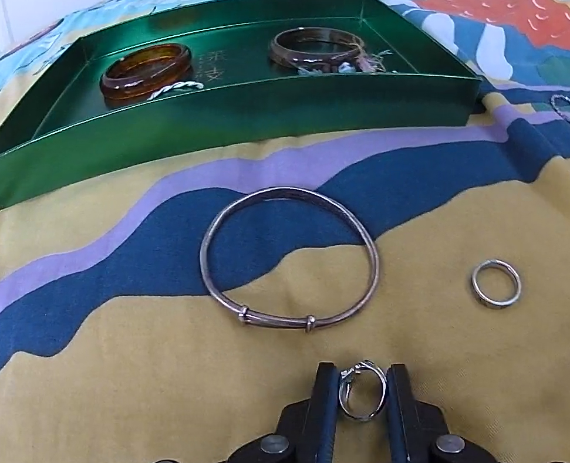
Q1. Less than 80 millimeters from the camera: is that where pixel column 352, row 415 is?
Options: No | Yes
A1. No

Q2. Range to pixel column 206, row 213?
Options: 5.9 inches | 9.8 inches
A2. 5.9 inches

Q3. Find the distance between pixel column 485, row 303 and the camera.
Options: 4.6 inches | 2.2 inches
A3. 4.6 inches

